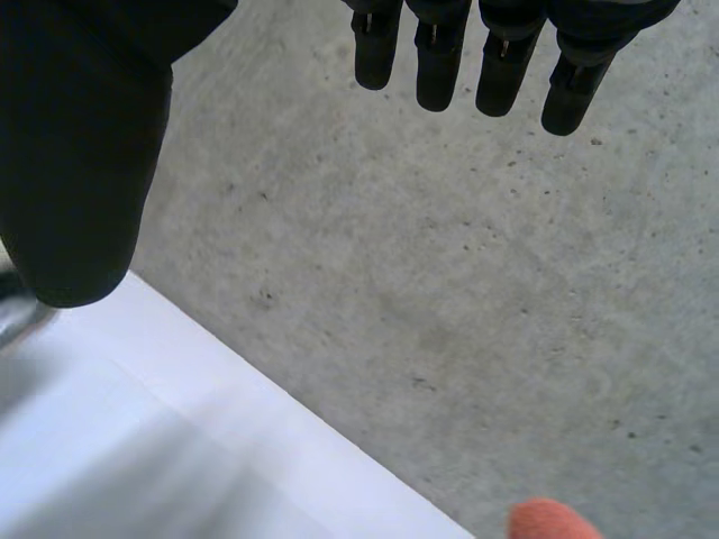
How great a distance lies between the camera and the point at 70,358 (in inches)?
13.02

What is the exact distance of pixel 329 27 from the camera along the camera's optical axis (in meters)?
0.50

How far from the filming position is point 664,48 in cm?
48.9

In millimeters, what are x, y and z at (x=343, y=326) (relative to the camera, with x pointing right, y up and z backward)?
(-15, -72, -526)

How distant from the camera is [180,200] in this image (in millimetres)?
527

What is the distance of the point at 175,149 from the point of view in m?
0.52

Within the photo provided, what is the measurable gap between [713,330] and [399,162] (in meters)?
0.41

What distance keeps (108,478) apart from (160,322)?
0.21m

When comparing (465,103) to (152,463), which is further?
(465,103)

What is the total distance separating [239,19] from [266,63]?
0.195ft

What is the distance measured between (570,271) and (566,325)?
63 mm

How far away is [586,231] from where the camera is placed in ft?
1.66

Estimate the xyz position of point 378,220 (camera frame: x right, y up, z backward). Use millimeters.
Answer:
(26, 52, -515)

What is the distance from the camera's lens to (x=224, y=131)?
0.52m

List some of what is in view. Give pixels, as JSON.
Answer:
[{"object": "orange cloth", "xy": [551, 522]}]

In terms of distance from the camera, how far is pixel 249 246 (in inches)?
20.69

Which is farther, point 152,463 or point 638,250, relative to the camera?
point 638,250
